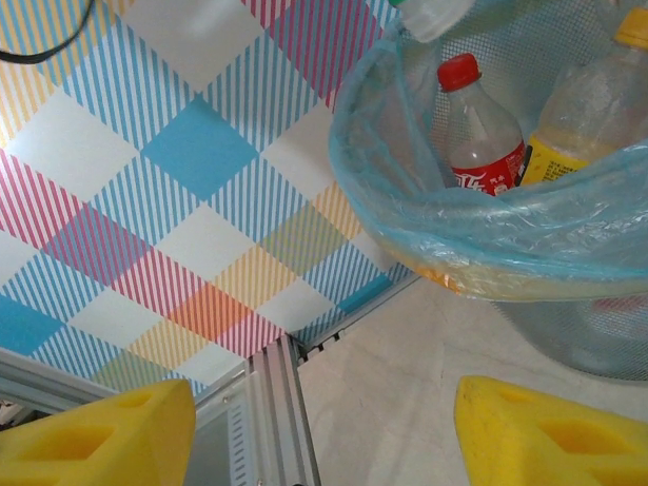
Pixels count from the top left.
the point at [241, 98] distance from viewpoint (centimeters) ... 41.2
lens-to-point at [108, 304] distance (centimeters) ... 53.1
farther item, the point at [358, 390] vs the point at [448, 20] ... point at [358, 390]
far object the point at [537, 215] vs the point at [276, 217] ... point at [276, 217]
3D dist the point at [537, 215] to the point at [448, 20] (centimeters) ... 15.1
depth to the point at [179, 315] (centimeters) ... 57.2
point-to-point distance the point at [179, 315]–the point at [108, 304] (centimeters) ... 9.3
